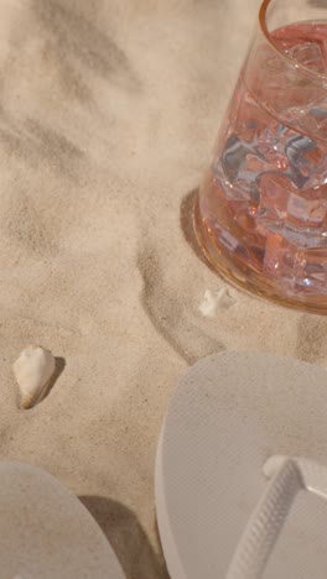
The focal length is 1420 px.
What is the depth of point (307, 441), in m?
0.53
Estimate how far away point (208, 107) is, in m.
0.71
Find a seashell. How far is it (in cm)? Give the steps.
Location: (34, 374)
Opposite edges: (27, 407), (37, 347)
Size in pixels = sqrt((37 - 27)^2 + (407 - 347)^2) = 61 px
Physical size: about 2.4 cm
Distance from the camera = focal length * physical size / size in pixels = 1420 * 2.4 / 61 = 55.9 cm
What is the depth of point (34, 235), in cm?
62.0
